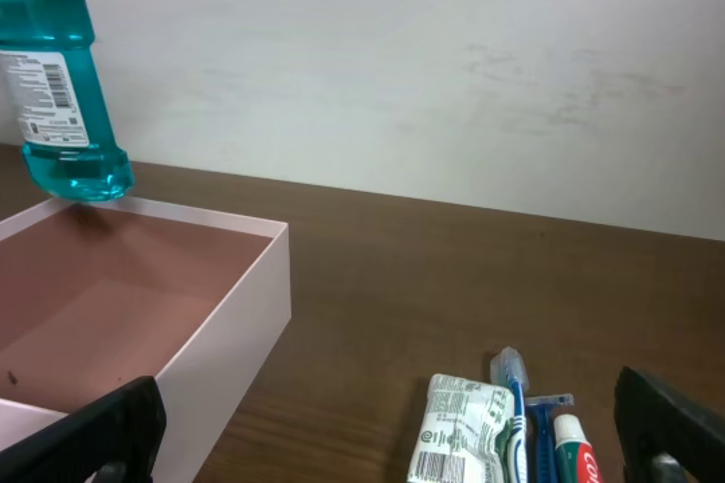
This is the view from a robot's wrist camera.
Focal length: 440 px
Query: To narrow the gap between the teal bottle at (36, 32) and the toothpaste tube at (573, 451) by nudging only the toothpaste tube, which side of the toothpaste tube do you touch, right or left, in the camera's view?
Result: right
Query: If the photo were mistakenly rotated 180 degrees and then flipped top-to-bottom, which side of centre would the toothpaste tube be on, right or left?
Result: left
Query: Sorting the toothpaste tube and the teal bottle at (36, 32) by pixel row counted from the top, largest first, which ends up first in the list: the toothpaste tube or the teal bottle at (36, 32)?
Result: the toothpaste tube
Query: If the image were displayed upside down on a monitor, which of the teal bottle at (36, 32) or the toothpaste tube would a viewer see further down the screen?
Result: the teal bottle
